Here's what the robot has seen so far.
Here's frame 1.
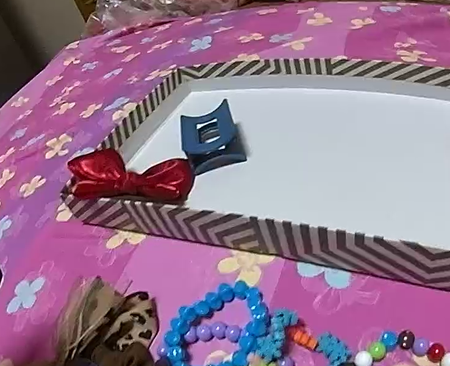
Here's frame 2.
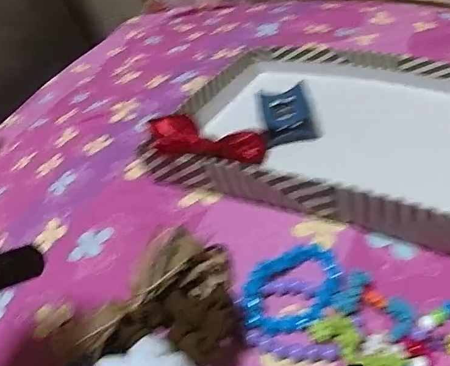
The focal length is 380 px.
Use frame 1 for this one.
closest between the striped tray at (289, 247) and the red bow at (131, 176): the striped tray
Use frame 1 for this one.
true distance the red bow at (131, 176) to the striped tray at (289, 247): 5.8 inches
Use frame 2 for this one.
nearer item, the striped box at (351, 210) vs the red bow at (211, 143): the striped box
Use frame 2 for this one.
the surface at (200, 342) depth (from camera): 6.9 inches
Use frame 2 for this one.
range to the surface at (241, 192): 11.2 inches
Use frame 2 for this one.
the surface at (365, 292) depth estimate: 7.7 inches
